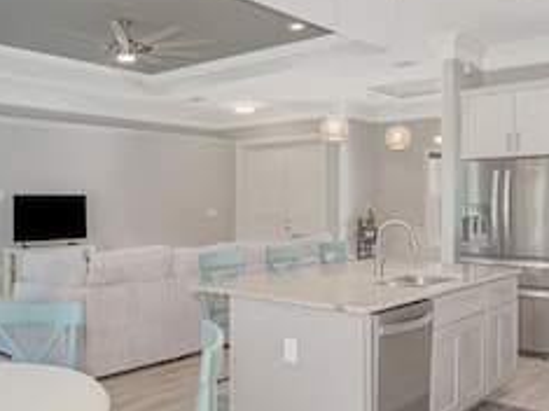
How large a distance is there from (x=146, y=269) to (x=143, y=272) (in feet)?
0.10

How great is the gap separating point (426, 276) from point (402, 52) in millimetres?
3170

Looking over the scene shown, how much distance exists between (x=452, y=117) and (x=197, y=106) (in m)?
4.96

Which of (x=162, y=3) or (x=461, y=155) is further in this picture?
(x=461, y=155)

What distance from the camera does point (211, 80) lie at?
7956 millimetres

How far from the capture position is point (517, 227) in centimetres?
576

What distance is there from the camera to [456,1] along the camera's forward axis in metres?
4.94

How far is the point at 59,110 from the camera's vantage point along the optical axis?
8.45m

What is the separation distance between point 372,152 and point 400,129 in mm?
5776

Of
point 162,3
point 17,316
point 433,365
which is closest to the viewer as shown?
point 17,316

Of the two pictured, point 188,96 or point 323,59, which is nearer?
point 323,59

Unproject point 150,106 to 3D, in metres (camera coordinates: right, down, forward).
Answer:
(-1.95, -1.55, 9.52)

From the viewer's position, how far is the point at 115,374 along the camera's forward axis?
492 cm

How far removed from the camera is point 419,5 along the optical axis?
5056 millimetres

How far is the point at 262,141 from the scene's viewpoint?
37.5ft

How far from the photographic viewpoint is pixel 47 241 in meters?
8.78

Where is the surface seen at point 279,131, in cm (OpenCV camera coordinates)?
(4, -133, 1116)

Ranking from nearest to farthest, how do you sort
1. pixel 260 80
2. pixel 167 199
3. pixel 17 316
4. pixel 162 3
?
pixel 17 316, pixel 162 3, pixel 260 80, pixel 167 199

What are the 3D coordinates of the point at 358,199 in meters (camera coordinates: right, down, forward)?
(1.42, -0.11, 10.90)

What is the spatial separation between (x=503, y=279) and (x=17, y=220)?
6586mm

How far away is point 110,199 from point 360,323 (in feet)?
24.4

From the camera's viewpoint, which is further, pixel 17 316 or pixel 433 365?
pixel 433 365

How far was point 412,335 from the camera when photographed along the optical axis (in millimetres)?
3345
